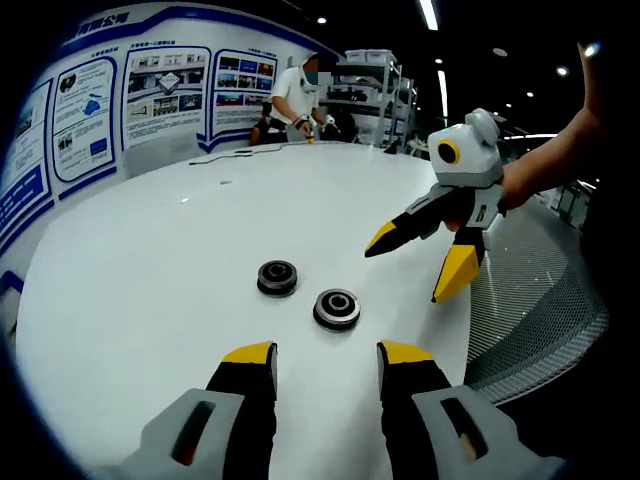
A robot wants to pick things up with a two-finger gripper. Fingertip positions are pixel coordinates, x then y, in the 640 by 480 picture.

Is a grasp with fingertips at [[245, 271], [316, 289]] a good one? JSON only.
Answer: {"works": true}

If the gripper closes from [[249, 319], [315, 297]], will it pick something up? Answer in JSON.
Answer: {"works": false, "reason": "misses"}

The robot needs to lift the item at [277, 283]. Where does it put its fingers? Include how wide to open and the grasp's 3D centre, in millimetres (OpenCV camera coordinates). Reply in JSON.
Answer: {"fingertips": [[247, 283], [306, 280]], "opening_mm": 65, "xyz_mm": [-52, 40, 225]}

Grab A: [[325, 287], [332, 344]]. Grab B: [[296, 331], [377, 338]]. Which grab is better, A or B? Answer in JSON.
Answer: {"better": "A", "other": "slips"}

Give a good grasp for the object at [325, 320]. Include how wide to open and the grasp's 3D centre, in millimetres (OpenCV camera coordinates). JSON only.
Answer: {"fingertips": [[303, 306], [369, 319]], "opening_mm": 65, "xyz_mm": [12, 66, 196]}

